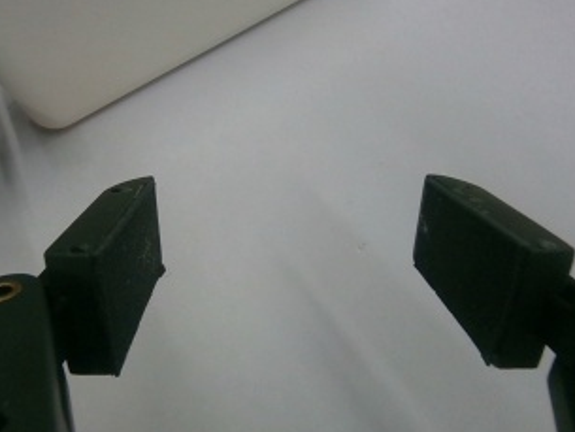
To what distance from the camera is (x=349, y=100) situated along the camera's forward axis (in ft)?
0.820

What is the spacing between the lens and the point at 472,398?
0.156m

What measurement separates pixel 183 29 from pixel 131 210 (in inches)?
8.77

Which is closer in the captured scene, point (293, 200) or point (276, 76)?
point (293, 200)

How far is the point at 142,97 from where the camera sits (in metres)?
0.277

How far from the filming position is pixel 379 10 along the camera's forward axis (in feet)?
0.976

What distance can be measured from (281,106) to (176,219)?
0.319 feet

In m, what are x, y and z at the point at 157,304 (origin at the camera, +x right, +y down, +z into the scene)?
(-0.061, 0.042, 0.189)

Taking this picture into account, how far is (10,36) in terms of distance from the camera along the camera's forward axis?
205mm

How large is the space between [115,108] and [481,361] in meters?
0.258

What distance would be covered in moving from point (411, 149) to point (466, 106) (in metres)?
0.045

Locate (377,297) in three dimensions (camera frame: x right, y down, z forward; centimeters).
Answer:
(3.9, 3.5, 18.1)

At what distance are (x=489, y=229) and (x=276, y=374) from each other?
0.114m

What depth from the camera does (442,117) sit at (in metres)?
0.234

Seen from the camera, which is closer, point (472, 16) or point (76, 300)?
point (76, 300)

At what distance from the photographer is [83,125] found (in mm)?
269

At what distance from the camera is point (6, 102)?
11.63 inches

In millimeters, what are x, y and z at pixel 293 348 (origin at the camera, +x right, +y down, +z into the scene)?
(2, 55, 171)

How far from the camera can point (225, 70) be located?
0.924 feet

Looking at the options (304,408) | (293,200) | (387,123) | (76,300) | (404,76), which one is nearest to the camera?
(76,300)

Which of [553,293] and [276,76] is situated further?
[276,76]

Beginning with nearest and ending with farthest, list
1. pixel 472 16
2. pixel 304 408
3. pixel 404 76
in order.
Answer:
pixel 304 408 → pixel 404 76 → pixel 472 16

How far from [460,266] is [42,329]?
8.0 centimetres
